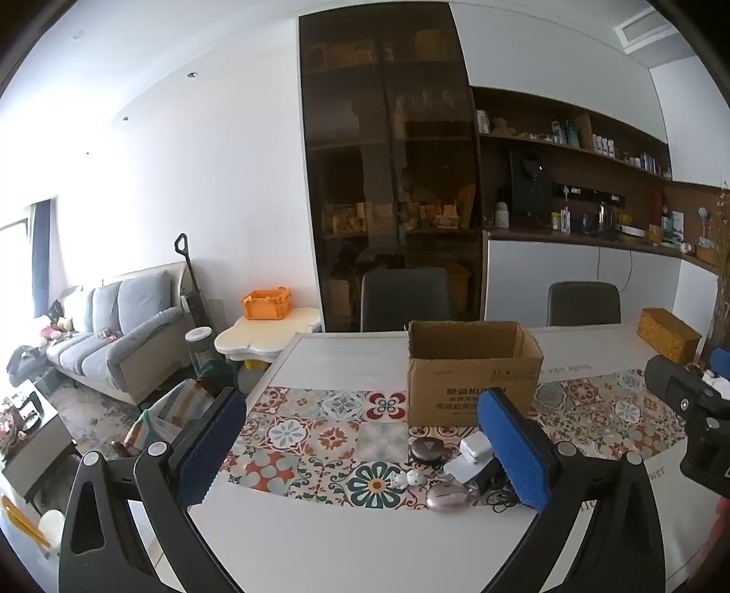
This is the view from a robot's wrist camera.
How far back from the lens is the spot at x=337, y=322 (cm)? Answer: 157.6 cm
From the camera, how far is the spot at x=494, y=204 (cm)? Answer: 142.3 cm
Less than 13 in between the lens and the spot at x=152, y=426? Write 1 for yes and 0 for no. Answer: 0
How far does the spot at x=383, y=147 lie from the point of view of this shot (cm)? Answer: 118.0 cm
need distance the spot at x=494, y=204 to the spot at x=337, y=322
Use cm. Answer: 115.1 cm
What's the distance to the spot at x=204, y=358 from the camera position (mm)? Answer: 1519 mm
